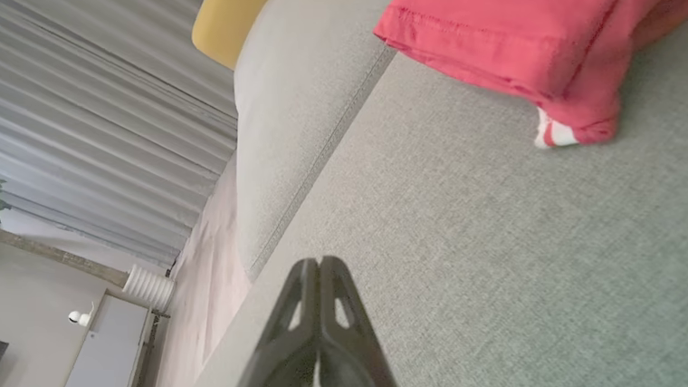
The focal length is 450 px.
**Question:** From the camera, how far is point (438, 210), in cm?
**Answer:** 23cm

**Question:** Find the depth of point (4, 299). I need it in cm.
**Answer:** 278cm

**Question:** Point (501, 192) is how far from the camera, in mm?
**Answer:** 199mm

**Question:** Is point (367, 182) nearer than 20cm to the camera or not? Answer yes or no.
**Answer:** no

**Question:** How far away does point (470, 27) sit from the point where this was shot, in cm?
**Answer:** 21cm

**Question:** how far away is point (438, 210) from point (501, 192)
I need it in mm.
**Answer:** 38mm

